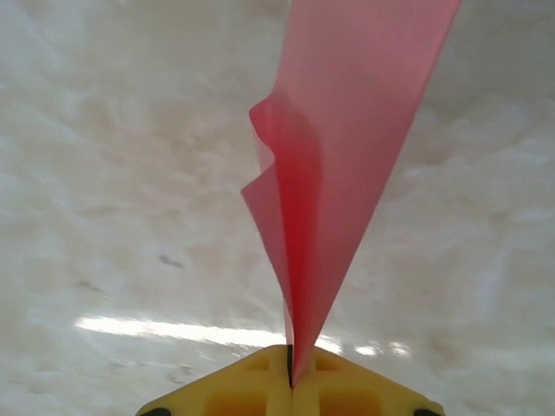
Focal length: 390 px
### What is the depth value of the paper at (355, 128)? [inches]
I'd say 8.3 inches.

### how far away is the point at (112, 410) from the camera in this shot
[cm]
Close to 24.6 centimetres.

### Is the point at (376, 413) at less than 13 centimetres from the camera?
Yes.

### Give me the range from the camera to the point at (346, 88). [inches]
Estimated at 8.2 inches.

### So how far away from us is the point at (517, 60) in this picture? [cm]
Approximately 20.2 centimetres.

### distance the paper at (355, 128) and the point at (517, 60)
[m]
Just about 0.093 metres.

